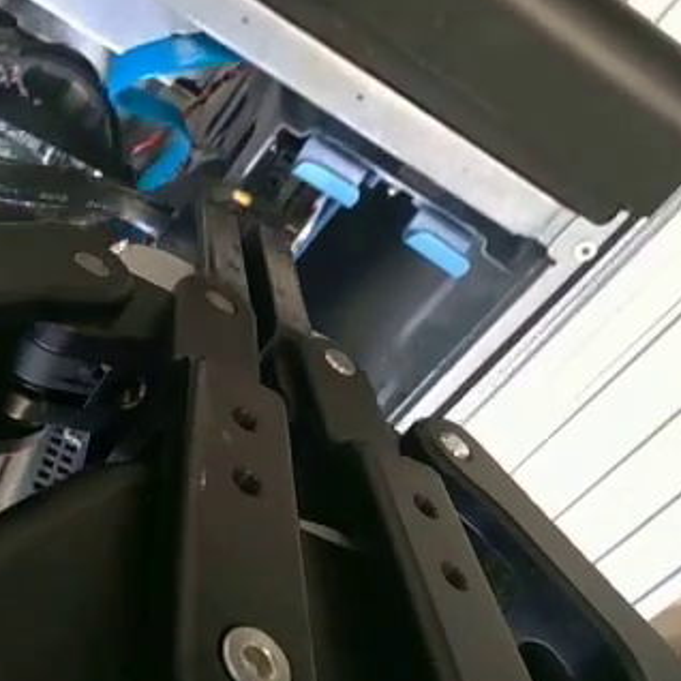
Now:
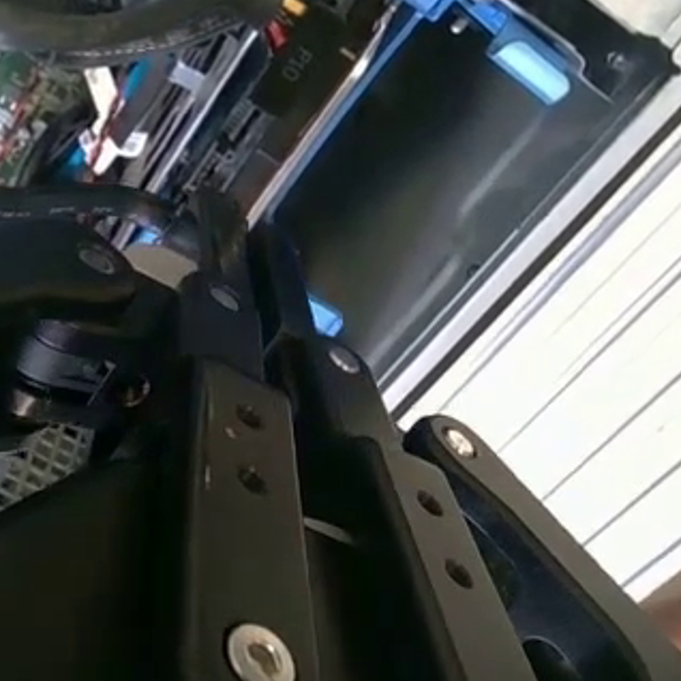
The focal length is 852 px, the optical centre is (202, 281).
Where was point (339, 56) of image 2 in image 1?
[284, 230]
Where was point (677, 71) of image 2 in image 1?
[553, 263]
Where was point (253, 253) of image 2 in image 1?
on the gripper
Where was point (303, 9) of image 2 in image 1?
[250, 200]
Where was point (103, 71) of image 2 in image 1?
hidden
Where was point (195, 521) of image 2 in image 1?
on the gripper
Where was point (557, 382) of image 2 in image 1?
[525, 447]
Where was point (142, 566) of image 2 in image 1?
on the gripper
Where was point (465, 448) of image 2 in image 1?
on the gripper
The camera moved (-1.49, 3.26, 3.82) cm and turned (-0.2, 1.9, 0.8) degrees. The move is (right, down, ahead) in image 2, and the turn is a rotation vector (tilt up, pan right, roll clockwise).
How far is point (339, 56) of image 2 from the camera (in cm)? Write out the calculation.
Match in image 1: (284, 230)
Lens distortion: small
Without the rotation = (284, 230) rotated by (0.2, -1.9, -0.8) degrees = (255, 226)
Parallax in y = 226 - 56 = 170 px
Pixels from centre = 226 - 281 = -55 px
Depth = (focal length * move down - pixels from centre * move ahead) / parallax = (852 * 3.26 - (-55) * 3.82) / 170 = (2777.52 - (-210.1)) / 170 = 2987.62 / 170 = 17.6 cm
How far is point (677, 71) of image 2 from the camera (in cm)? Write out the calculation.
Match in image 1: (553, 263)
Lens distortion: small
Without the rotation = (553, 263) rotated by (0.2, -1.9, -0.8) degrees = (520, 256)
Parallax in y = 256 - 71 = 185 px
Pixels from centre = 256 - 281 = -25 px
Depth = (focal length * move down - pixels from centre * move ahead) / parallax = (852 * 3.26 - (-25) * 3.82) / 185 = (2777.52 - (-95.5)) / 185 = 2873.02 / 185 = 15.5 cm
